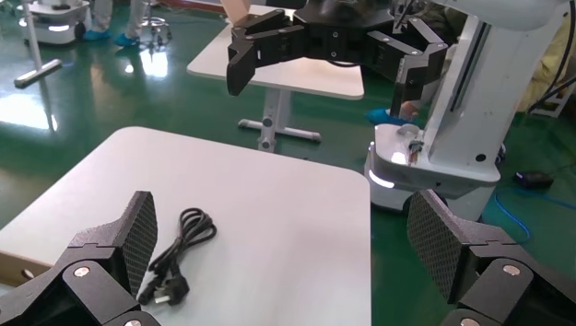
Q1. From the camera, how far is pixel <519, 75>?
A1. Around 1.65 m.

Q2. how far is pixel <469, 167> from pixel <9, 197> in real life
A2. Around 2.16 m.

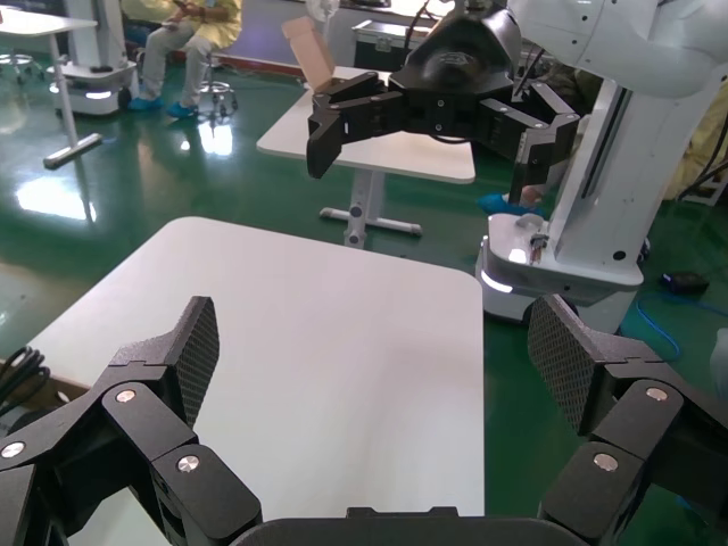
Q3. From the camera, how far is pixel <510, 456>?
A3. Around 1.60 m.

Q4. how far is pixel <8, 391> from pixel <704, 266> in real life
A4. Around 3.29 m.

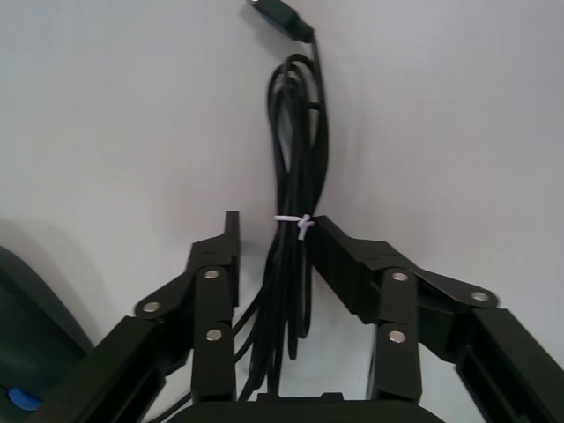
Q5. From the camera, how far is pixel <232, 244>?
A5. Around 0.14 m.

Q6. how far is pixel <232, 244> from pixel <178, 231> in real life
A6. Around 0.05 m.

